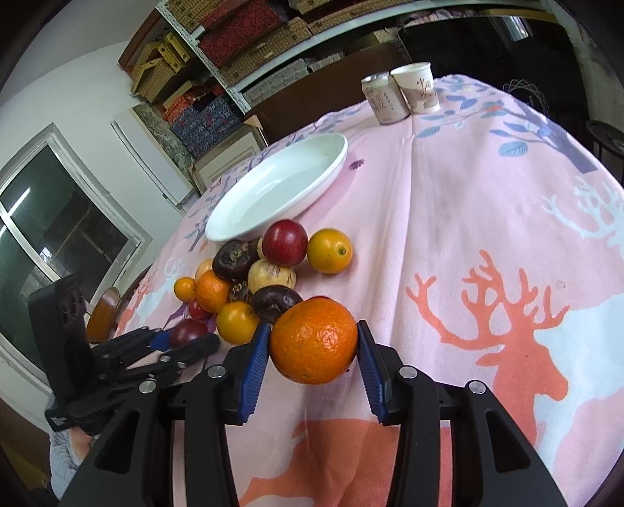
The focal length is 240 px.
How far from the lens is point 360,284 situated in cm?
17.6

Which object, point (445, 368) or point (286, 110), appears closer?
point (445, 368)

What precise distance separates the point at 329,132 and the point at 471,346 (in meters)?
0.491

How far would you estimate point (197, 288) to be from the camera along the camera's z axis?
23.2 centimetres

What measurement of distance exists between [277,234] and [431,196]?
0.137 meters

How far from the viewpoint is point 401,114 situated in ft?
1.095

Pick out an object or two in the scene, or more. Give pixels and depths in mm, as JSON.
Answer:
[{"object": "pink tablecloth", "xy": [488, 218], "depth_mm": 141}]

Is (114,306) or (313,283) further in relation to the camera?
(114,306)

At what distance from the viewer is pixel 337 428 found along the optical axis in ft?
0.377

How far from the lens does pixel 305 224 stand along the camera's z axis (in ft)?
0.894

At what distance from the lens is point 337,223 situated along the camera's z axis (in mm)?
242

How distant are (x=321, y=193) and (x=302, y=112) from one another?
105.3 centimetres

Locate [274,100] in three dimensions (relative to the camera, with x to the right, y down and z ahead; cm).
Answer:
(-20.6, -87.1, 103.0)

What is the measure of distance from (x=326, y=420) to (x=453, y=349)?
0.084m

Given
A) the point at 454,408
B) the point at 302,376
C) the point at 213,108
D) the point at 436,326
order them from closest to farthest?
the point at 454,408, the point at 302,376, the point at 436,326, the point at 213,108

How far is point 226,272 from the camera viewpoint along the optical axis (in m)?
0.221

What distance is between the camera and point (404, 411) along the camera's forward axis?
62 millimetres

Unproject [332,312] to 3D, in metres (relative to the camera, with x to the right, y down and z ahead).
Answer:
(0.009, 0.022, 0.112)
